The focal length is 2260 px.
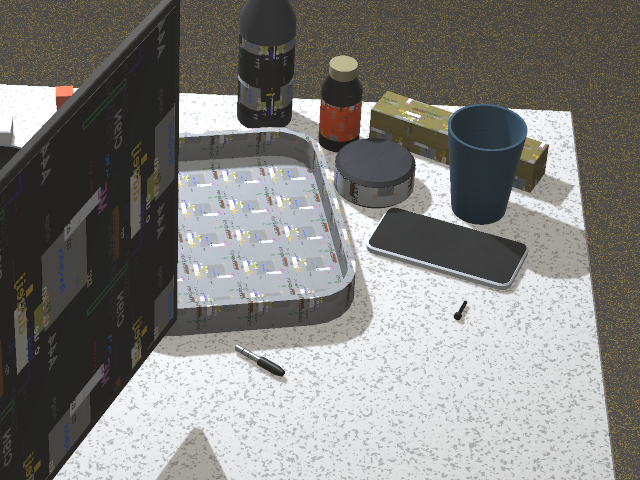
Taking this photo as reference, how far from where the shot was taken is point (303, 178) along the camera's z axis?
94.48 inches

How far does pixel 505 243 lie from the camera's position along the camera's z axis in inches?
91.41

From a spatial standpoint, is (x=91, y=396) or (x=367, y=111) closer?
(x=91, y=396)

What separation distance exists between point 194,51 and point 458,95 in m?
0.481

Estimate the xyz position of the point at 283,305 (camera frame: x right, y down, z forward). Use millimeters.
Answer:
(-35, 64, 2198)

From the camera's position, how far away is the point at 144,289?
2.004m

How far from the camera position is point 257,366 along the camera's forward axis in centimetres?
217.1

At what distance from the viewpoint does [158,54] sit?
187.5 cm

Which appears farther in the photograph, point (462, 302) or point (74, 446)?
point (462, 302)

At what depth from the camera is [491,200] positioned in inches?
91.86

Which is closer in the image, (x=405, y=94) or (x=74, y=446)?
(x=74, y=446)

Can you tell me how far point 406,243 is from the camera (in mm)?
2314

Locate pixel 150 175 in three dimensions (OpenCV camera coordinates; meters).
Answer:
(-0.145, -0.055, 1.937)

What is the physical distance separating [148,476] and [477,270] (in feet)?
1.425

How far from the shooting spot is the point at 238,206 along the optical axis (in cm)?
235.7

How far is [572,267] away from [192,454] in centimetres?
47.4

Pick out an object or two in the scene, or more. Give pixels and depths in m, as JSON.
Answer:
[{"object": "cup", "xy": [483, 160], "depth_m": 2.292}, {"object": "tray", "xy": [258, 233], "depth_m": 2.324}]

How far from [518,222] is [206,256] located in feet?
1.089
